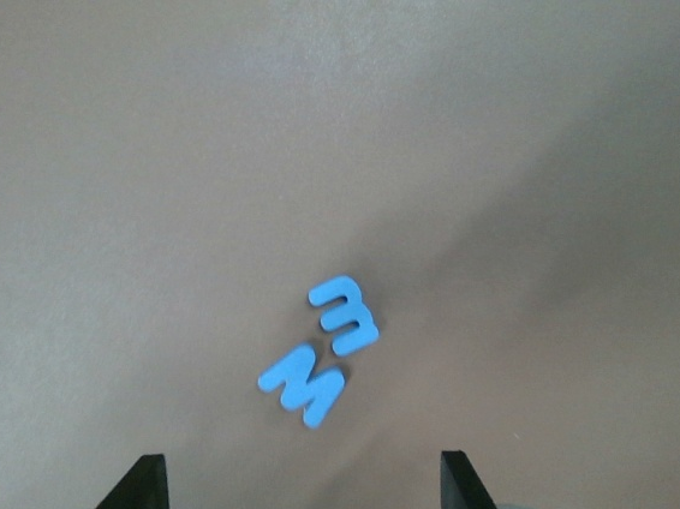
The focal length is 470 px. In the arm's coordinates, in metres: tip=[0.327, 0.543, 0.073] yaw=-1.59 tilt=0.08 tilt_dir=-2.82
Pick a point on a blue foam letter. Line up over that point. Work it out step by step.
Blue foam letter: at (315, 393)
Where the gripper would land: (308, 384)
Gap right in the picture ≈ 0.003 m
Gap up in the picture ≈ -0.005 m
Picture right, in the arm's axes = (cos(yaw), sin(yaw)) = (cos(-1.59), sin(-1.59)) = (-0.019, -1.000)
Picture up, in the arm's axes = (-sin(yaw), cos(yaw)) = (1.000, -0.019)
Move = gap right × picture right + gap up × picture up = 0.003 × (-0.019, -1.000) + (-0.005) × (1.000, -0.019) = (-0.005, -0.003) m
Target = tip + move = (0.327, 0.543) + (-0.005, -0.003) = (0.322, 0.540) m
Length of the move = √((-0.005)² + (-0.003)²) = 0.006 m
Lined up already (within 0.02 m)? 0.006 < 0.02, so yes
